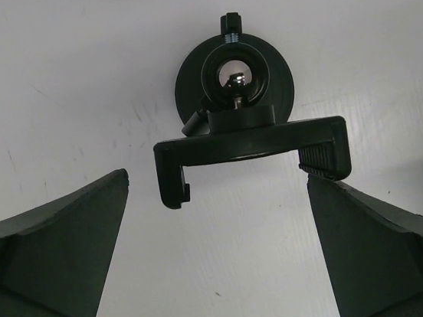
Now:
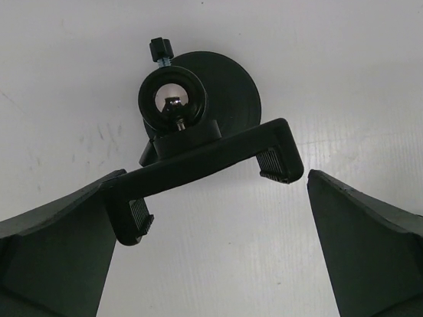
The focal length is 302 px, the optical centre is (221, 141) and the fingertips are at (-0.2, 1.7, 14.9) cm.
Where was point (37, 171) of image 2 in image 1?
[81, 161]
